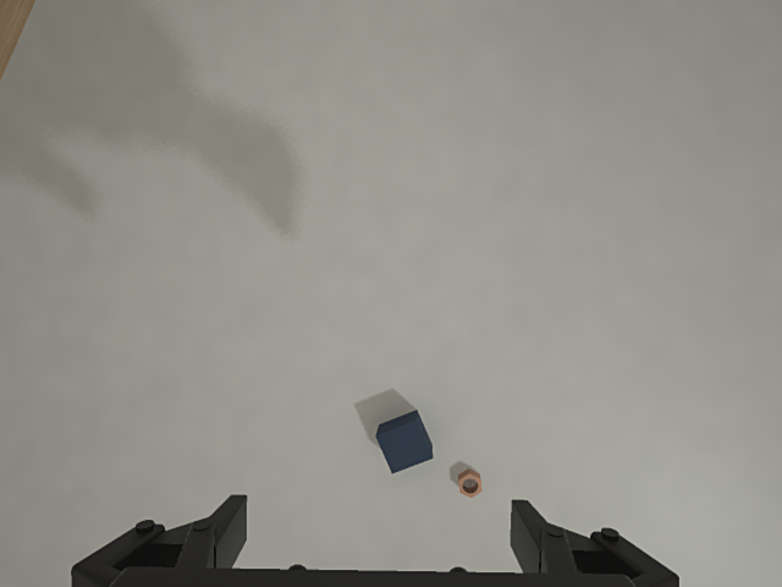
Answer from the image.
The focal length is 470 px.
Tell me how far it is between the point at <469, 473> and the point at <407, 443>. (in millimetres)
About 43 millimetres
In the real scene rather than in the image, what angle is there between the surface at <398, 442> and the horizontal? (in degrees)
About 0 degrees
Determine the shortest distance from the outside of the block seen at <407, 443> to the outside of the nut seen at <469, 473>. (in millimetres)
About 23 millimetres
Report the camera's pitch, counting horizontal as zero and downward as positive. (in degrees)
About 83 degrees
